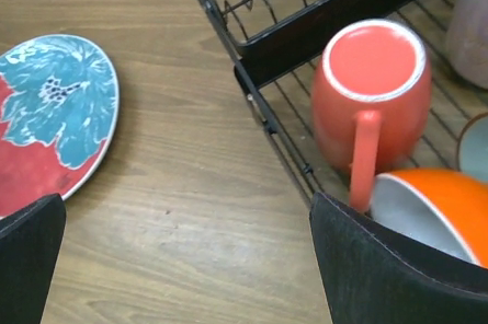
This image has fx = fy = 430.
Q1. The orange mug located at (371, 88) is the target. Which way does the patterned plate located at (32, 126) have to move in the image to reach it, right or left?
A1. Right.

Q2. With the camera as the reference point, is the orange mug located at (371, 88) farther or closer than the patterned plate located at (32, 126)?
A2. Closer.

